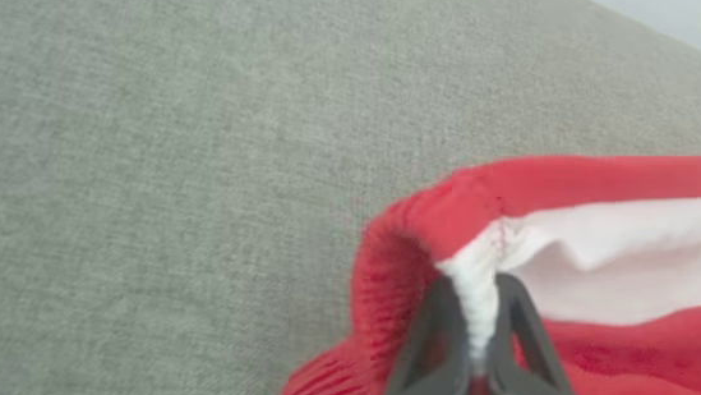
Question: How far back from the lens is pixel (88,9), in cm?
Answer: roughly 18.9 centimetres

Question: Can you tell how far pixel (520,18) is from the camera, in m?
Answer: roughly 0.293 metres

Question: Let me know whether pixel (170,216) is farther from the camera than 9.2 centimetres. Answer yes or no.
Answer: yes

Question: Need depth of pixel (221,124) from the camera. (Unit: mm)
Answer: roughly 178 millimetres

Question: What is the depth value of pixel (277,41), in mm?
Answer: roughly 208 millimetres

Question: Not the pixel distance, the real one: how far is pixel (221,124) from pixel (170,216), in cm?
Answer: roughly 3.4 centimetres

